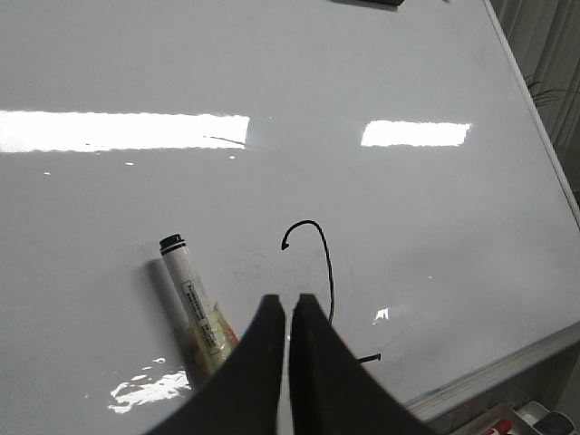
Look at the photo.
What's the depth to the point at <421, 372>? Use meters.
about 0.376 meters
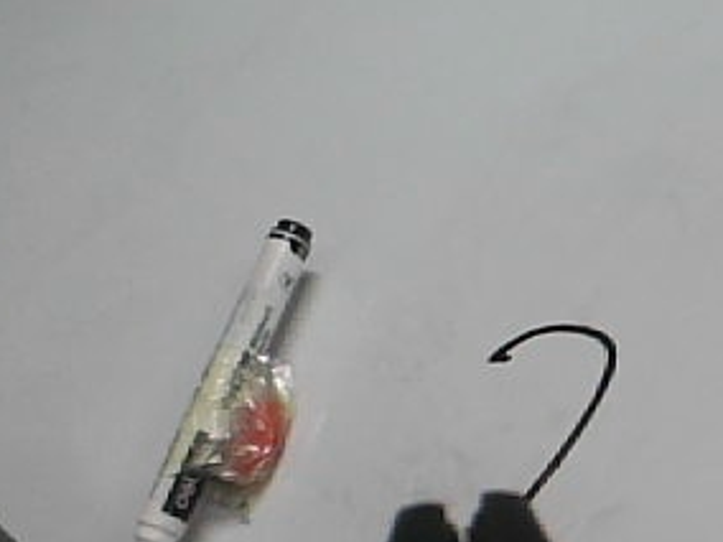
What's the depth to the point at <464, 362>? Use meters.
about 0.388 meters
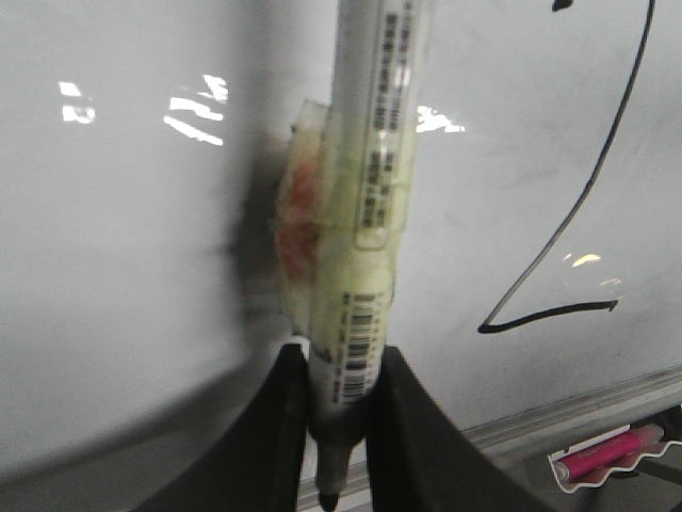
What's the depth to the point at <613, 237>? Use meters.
about 0.188 meters
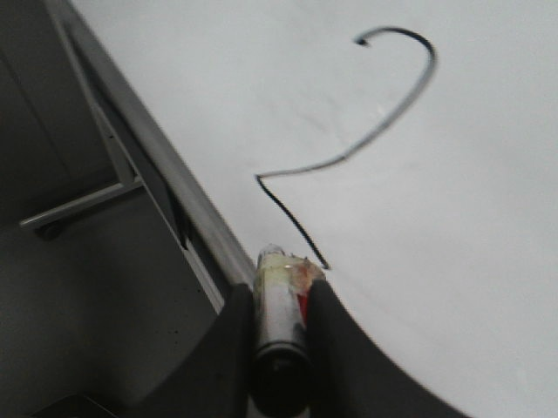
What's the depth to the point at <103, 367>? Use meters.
about 1.029 meters
